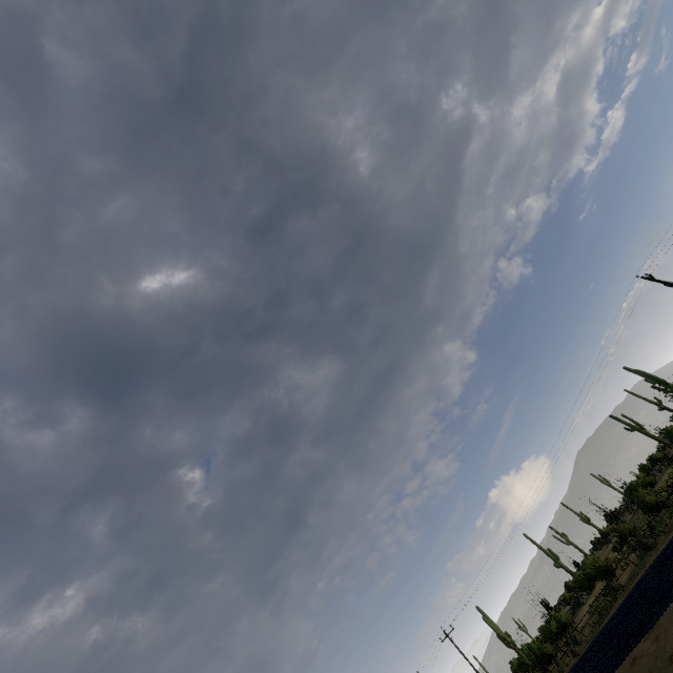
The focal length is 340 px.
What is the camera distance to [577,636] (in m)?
26.0

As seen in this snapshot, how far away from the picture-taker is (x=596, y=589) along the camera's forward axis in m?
35.3

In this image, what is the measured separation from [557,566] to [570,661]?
43.2 metres

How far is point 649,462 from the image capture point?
51.6 metres

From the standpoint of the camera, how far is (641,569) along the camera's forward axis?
22.4 m

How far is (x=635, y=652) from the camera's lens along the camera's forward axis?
47.9 ft

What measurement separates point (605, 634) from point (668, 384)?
34732 mm

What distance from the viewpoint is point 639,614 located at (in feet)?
55.3

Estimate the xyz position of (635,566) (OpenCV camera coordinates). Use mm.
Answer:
(21601, 16590, 24297)

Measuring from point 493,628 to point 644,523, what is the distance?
2861 centimetres

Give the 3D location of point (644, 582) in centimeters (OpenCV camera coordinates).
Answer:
(1807, 1442, 1977)

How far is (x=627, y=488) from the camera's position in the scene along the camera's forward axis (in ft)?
165

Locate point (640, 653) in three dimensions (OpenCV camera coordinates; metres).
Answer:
(12.69, 13.21, 14.02)

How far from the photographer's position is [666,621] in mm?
13570

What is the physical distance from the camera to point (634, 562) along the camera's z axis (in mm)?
25375
